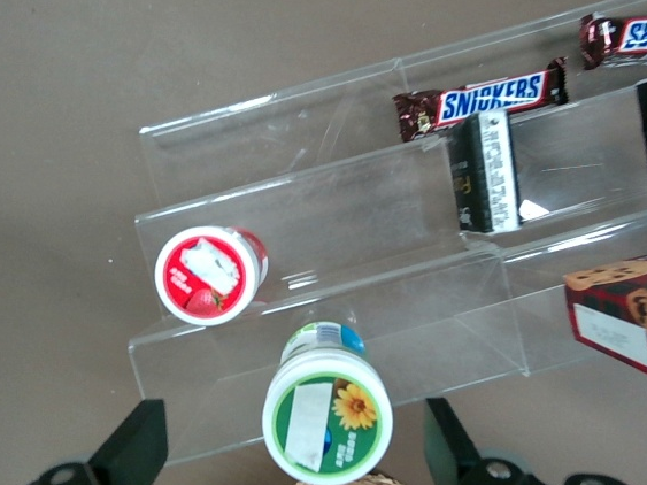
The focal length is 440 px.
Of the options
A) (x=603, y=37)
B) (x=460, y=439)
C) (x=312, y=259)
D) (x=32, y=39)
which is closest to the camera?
(x=460, y=439)

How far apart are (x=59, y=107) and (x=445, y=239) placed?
364mm

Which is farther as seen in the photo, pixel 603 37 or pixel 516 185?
pixel 603 37

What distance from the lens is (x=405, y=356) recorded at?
267 mm

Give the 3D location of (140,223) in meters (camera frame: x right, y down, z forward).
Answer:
(-0.133, -0.014, 0.322)

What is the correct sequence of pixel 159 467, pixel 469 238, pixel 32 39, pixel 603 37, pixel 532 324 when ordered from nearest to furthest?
pixel 159 467, pixel 532 324, pixel 469 238, pixel 603 37, pixel 32 39

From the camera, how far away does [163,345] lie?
0.866 ft

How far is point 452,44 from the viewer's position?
407 mm

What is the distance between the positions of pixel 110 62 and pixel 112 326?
245 millimetres

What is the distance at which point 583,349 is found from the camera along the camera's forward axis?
0.265 meters

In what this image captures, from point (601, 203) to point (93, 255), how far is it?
1.505ft

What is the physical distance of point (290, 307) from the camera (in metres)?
0.268

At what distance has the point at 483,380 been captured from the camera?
269 mm

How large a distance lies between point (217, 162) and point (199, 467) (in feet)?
0.960

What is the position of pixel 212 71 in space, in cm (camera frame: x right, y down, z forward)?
(-10.2, -15.6, 40.7)

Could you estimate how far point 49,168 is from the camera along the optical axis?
16.11 inches

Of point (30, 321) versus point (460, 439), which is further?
point (30, 321)

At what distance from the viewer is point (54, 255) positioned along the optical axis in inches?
16.24

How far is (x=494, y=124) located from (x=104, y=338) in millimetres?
381

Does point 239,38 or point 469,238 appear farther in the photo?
point 239,38

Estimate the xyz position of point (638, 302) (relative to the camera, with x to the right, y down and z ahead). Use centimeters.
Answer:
(14.3, 2.7, 19.8)

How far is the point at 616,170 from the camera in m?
0.369

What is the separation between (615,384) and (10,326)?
58.2cm
